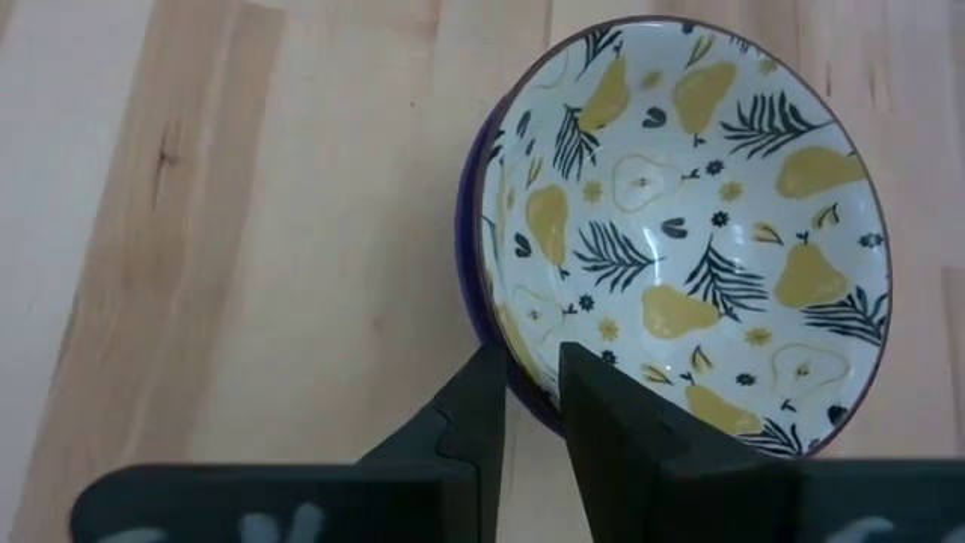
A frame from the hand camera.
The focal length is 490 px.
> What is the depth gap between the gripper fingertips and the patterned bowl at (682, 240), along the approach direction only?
4.8 cm
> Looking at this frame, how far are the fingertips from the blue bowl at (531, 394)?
0.8 cm
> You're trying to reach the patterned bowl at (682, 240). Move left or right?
right
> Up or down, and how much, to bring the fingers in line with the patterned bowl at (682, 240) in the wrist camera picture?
up: 1.3 cm
